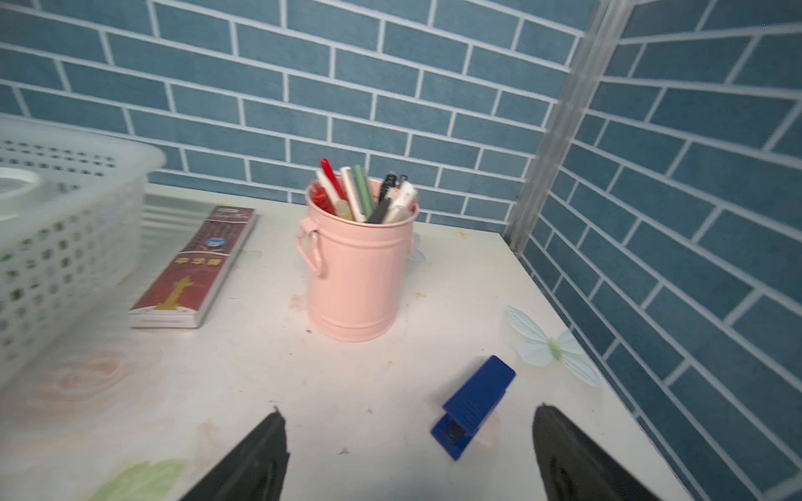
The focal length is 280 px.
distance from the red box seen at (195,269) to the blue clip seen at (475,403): 28.1 cm.
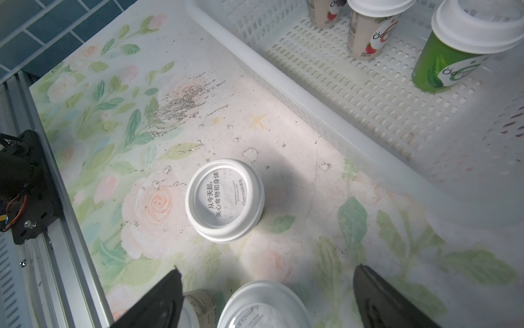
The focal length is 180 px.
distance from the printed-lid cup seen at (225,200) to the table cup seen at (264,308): 8.2 cm.
